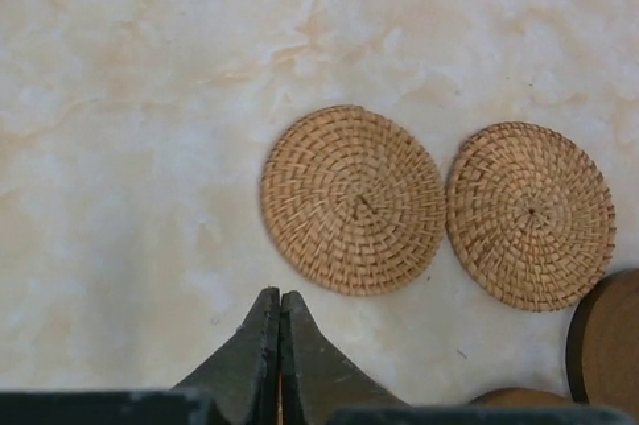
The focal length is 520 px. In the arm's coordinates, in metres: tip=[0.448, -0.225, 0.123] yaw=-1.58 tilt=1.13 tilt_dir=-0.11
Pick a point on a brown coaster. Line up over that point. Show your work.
Brown coaster: pixel (631, 333)
Going straight down, the gripper lands at: (241, 328)
Gap right in the image ≈ 0.214 m
Gap up in the image ≈ 0.000 m
Image right, in the arm's axes = (cos(yaw), sin(yaw)) = (cos(-1.58), sin(-1.58)) = (-0.009, -1.000)
Image up, in the arm's axes = (-sin(yaw), cos(yaw)) = (1.000, -0.009)
Move = gap right × image right + gap up × image up = 0.214 × (-0.009, -1.000) + 0.000 × (1.000, -0.009) = (-0.002, -0.214) m
New position = tip + move = (0.448, -0.225) + (-0.002, -0.214) = (0.446, -0.439) m
Length of the move = √((-0.002)² + (-0.214)²) = 0.214 m
Lined up before the move (within 0.02 m)? 0.214 ≥ 0.02, so no
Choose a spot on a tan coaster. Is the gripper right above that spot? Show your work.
Tan coaster: pixel (353, 197)
Going straight down, the gripper lands at: (241, 328)
Gap right in the image ≈ 0.055 m
Gap up in the image ≈ 0.067 m
Image right, in the arm's axes = (cos(yaw), sin(yaw)) = (cos(-1.58), sin(-1.58)) = (-0.009, -1.000)
Image up, in the arm's axes = (-sin(yaw), cos(yaw)) = (1.000, -0.009)
Move = gap right × image right + gap up × image up = 0.055 × (-0.009, -1.000) + 0.067 × (1.000, -0.009) = (0.067, -0.056) m
New position = tip + move = (0.448, -0.225) + (0.067, -0.056) = (0.515, -0.281) m
Length of the move = √(0.067² + (-0.056)²) = 0.087 m
Lined up (within 0.02 m)? 0.087 ≥ 0.02, so no
